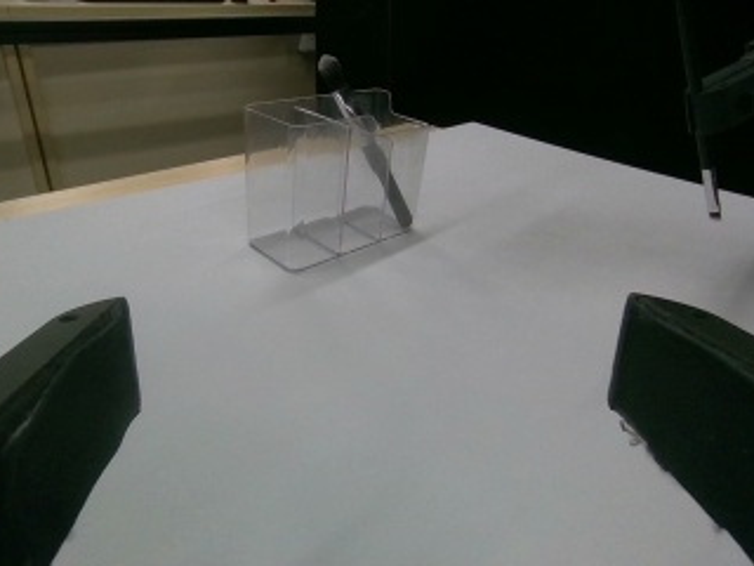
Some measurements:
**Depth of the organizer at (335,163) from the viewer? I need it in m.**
0.328 meters.

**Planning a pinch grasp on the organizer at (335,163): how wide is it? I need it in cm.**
13.2 centimeters.

